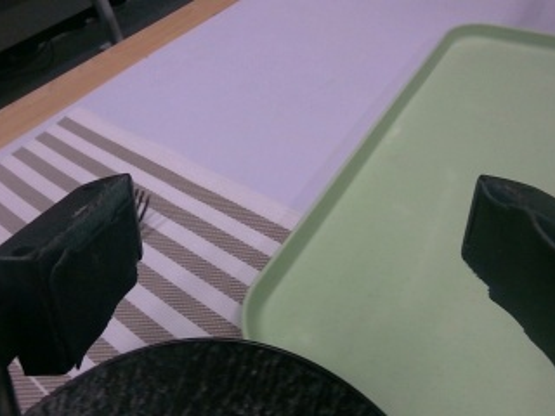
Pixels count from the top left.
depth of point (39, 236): 66 mm
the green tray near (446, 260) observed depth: 212 mm
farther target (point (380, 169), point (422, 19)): Point (422, 19)
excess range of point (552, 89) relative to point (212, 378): 137 mm
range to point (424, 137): 278 mm
